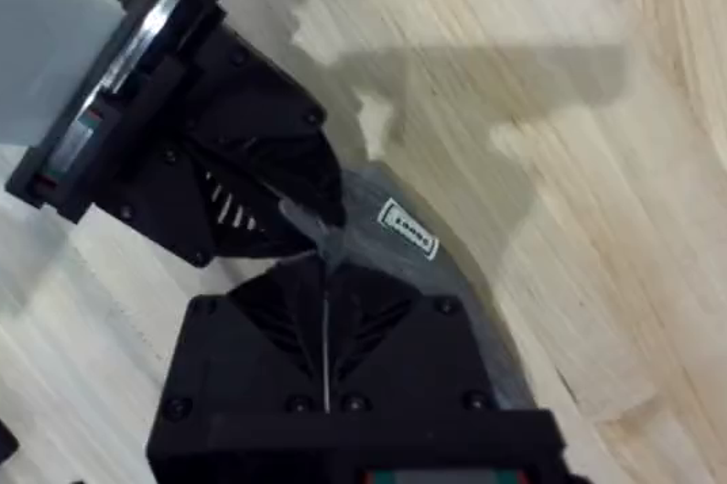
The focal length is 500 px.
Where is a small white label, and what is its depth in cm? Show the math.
Pixel: (395, 218)
Edge pixels: (383, 207), (436, 255)
Apparent size = √((436 - 383)² + (255 - 207)²) = 72 px
Actual size ≈ 3.7 cm
Distance = focal length × actual size / apparent size = 500 × 3.7 / 72 = 25.7 cm
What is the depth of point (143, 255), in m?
0.336
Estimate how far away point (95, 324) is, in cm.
35.5
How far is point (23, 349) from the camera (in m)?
0.368
